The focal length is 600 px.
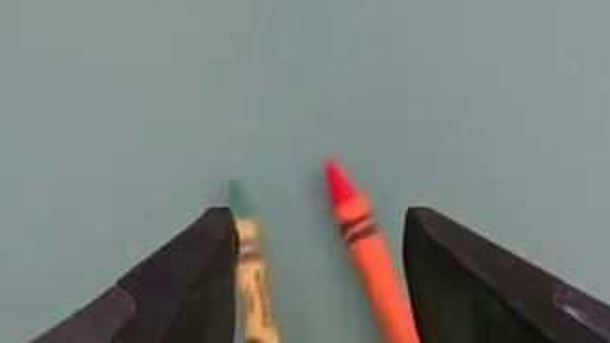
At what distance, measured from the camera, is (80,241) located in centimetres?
16.8

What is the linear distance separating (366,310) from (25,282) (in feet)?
0.314

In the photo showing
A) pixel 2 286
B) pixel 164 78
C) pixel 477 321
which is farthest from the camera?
pixel 164 78

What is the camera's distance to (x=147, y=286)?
0.074m

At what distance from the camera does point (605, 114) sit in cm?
21.9

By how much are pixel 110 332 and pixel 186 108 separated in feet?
0.433

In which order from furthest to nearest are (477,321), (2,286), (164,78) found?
1. (164,78)
2. (2,286)
3. (477,321)

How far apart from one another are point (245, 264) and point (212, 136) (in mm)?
42

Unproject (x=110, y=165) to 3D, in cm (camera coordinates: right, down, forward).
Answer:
(-5.9, -0.2, 17.7)

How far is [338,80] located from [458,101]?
43mm

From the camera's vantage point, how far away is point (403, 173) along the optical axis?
19.5 cm

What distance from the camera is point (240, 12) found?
0.206 metres

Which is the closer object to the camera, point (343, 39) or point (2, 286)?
point (2, 286)

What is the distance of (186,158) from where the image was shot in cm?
18.3

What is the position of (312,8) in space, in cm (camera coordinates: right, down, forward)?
(0.2, -5.8, 21.2)

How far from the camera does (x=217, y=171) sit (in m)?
0.183

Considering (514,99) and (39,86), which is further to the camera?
(514,99)

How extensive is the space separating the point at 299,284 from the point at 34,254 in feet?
0.247

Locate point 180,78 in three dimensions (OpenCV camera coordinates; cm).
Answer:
(-4.1, -3.0, 19.2)

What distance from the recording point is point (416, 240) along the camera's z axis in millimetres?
101

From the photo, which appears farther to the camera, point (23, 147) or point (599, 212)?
point (599, 212)

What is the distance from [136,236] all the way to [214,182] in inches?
1.10

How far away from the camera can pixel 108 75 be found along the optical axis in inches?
7.39
